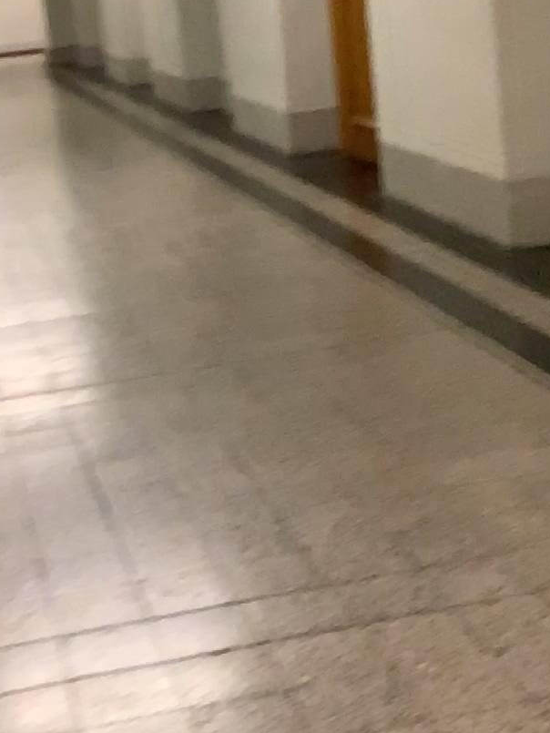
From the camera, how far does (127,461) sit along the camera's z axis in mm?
4160

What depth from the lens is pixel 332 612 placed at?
320 cm

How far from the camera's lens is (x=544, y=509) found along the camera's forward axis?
11.8ft

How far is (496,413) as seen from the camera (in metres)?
4.29

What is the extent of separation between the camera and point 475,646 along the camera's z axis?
9.84ft

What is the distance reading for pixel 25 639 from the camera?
3.17 meters
